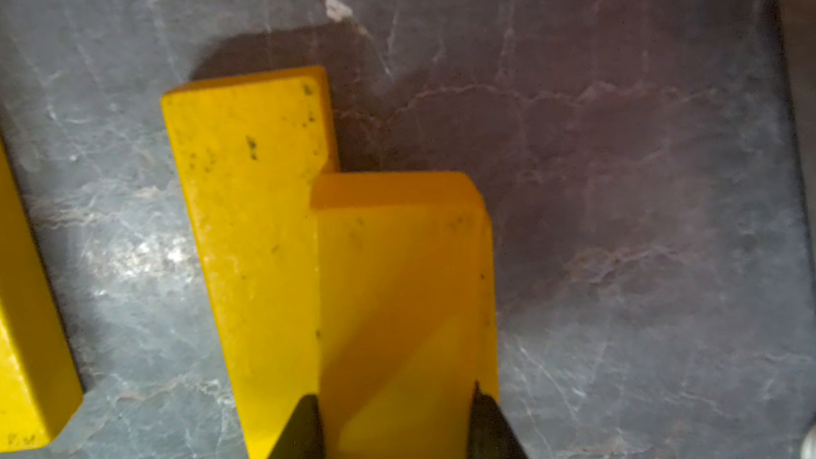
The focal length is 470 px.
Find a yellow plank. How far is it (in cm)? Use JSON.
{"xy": [401, 227], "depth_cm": 8.1}
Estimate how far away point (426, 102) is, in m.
0.103
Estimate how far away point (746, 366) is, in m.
0.131
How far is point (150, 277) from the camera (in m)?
0.108
